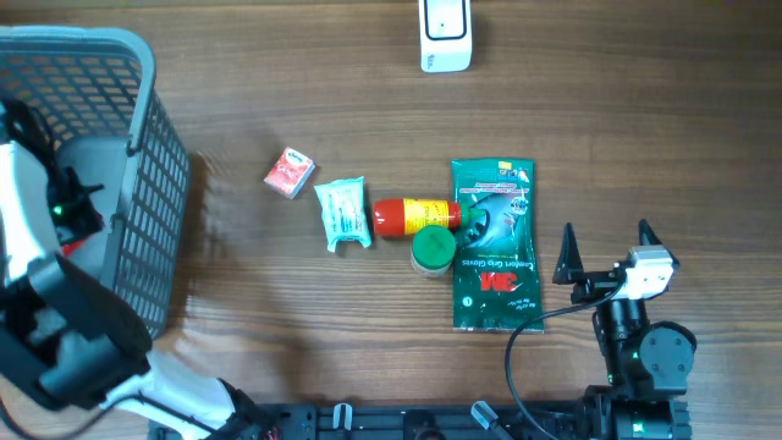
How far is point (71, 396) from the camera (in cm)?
47.5
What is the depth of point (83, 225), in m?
0.722
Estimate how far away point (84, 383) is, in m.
0.474
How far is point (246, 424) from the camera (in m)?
0.695
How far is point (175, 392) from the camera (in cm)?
57.3
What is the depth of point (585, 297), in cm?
70.6
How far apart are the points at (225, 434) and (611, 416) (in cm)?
45.8
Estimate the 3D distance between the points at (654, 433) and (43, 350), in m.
0.619
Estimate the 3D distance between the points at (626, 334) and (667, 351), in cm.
7.8
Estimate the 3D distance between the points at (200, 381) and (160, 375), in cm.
12.0
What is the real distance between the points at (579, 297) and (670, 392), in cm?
16.0
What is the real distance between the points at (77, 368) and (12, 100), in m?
0.381
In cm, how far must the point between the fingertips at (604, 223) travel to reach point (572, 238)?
6.0
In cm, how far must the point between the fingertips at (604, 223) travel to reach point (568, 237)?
6.2
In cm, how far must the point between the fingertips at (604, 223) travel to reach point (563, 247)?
6.3
